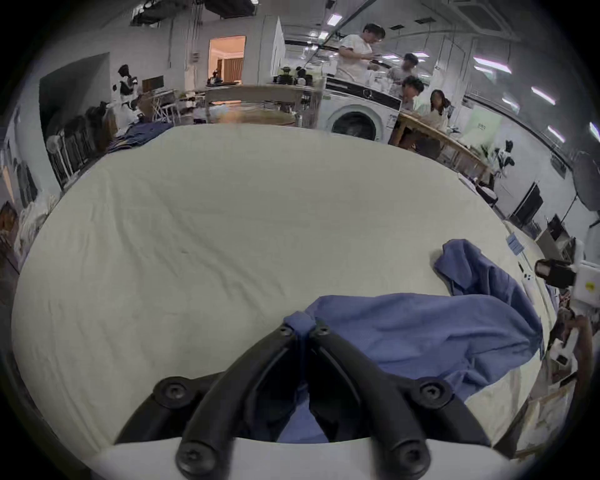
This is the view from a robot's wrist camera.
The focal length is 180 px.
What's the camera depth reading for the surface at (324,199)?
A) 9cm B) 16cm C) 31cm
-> C
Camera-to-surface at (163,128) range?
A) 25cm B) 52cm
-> B
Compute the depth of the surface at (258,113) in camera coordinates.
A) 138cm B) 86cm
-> A
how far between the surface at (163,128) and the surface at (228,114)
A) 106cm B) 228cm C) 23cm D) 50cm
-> A
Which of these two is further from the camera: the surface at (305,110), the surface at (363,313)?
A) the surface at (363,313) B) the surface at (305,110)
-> B
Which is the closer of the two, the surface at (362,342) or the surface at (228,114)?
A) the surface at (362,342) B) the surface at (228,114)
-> A
